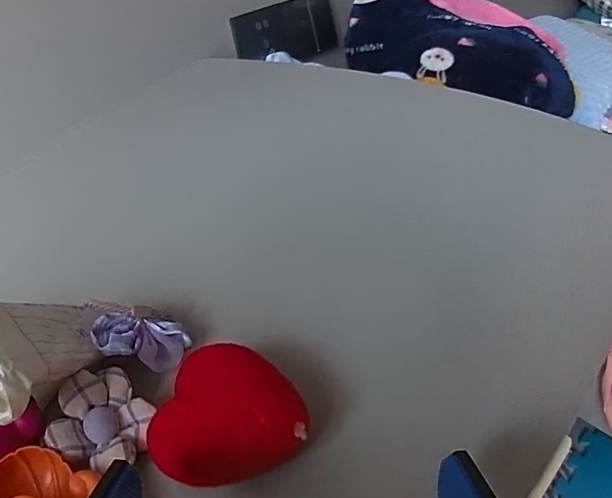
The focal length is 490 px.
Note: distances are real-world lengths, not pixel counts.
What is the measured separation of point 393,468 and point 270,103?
12.29 inches

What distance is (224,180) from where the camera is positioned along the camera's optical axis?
0.29m

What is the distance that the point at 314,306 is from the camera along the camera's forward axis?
194 millimetres

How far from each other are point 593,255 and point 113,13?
491 mm

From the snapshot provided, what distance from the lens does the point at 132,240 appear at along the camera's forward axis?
0.26 m

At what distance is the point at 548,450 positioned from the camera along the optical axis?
130 mm

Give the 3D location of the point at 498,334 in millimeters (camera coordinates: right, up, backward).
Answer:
(72, -30, -170)

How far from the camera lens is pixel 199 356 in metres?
0.15

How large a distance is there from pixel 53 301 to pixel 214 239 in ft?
0.29

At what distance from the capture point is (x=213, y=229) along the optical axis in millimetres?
250

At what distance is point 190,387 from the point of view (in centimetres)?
14.0

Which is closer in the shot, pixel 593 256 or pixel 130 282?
pixel 593 256

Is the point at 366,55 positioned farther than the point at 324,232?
Yes

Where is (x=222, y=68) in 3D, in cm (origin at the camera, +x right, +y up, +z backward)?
(-8.6, 19.7, -49.7)

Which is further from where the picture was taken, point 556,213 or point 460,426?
point 556,213

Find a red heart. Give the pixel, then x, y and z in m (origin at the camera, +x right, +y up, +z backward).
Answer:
(230, 417), at (-0.022, -0.048, -0.133)

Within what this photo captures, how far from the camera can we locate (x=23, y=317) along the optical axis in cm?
14.3

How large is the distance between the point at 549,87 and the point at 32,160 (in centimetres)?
53.9
